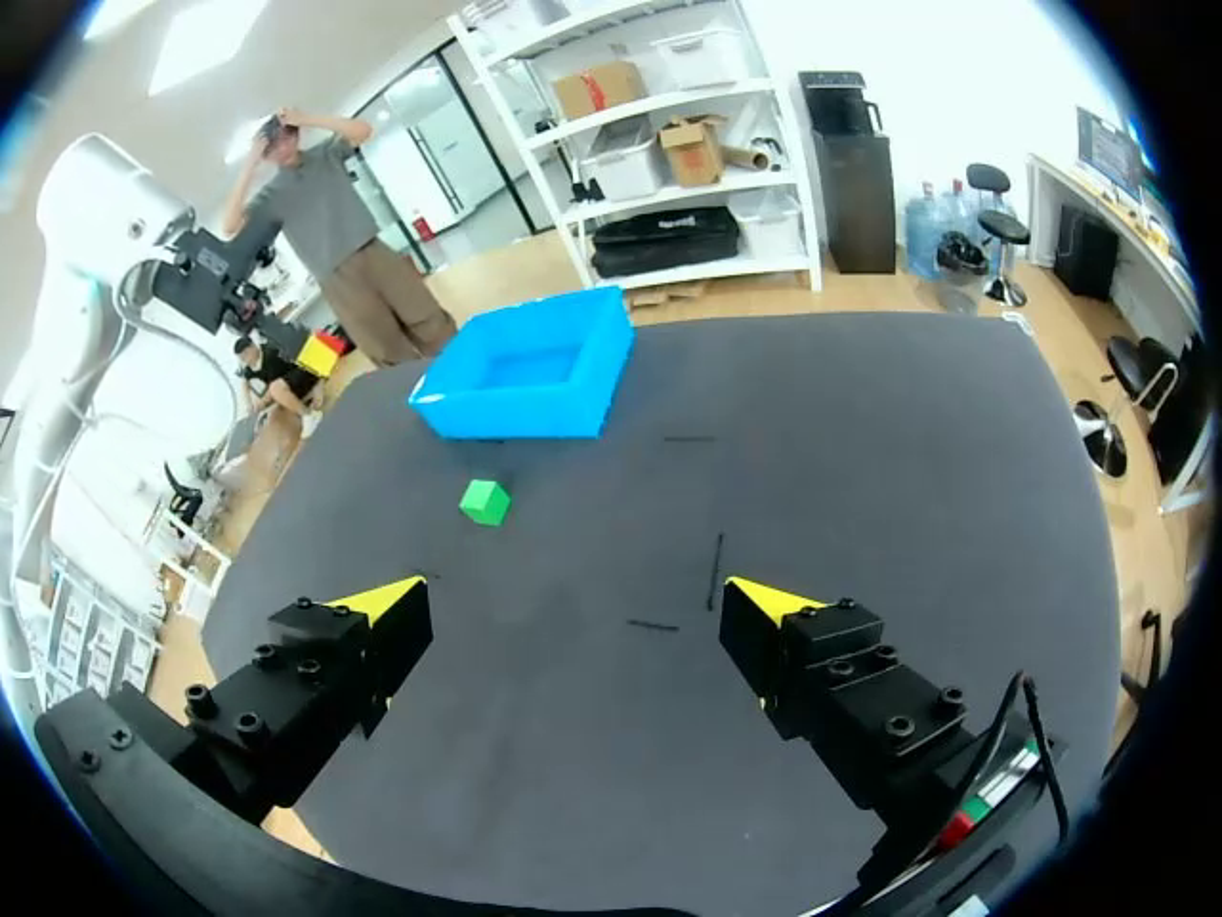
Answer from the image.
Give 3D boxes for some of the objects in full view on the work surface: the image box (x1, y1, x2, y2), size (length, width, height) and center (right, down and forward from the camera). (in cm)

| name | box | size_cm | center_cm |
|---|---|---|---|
| green cube | [460, 480, 510, 525] | [3.5, 3.4, 2.7] | [-11.2, 4.5, 35.9] |

